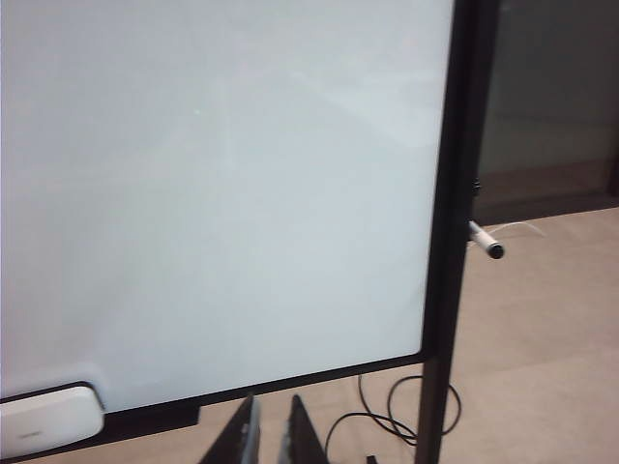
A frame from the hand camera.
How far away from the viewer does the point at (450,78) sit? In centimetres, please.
40.1
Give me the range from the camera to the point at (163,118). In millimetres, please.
368
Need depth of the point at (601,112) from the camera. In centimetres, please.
209.8
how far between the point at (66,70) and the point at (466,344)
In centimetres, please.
146.8
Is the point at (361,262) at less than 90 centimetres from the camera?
Yep.
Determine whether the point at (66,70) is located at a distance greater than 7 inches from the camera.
Yep.
